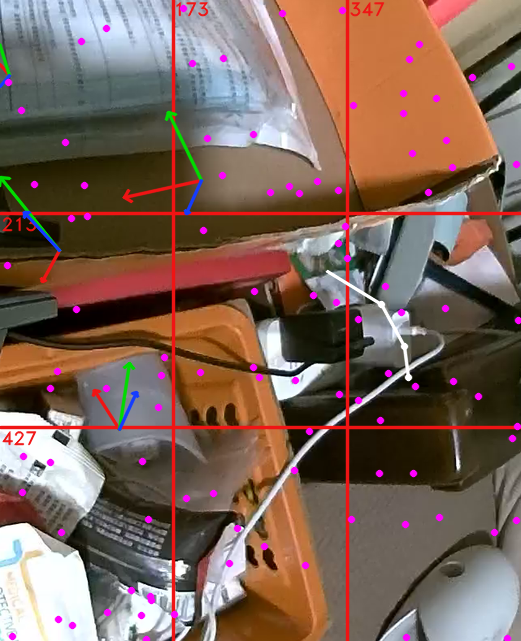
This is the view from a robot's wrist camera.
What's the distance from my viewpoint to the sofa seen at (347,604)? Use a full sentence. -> The sofa seen at (347,604) lies at roughly 46.1 cm from the camera.
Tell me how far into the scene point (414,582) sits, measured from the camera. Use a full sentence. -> In this image, the depth of point (414,582) is roughly 52.2 cm.
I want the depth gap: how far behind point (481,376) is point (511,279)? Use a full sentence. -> The difference in camera distance, point (511,279) minus point (481,376), is 29.7 cm.
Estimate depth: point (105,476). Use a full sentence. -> Measured from the camera, point (105,476) is 26.2 cm away.
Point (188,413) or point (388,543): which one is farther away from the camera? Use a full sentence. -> Of point (188,413) and point (388,543), the more remote from the camera is point (388,543).
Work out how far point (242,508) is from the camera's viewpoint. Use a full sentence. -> The distance between the lens and point (242,508) is 30.1 cm.
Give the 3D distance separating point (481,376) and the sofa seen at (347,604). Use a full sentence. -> The estimated distance from the sofa seen at (347,604) to point (481,376) is 27.4 cm.
